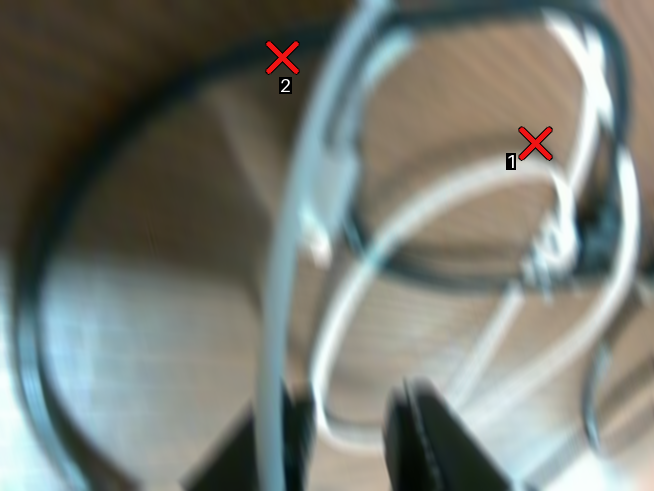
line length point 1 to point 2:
8.5 centimetres
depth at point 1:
14.0 centimetres
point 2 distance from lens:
8.7 centimetres
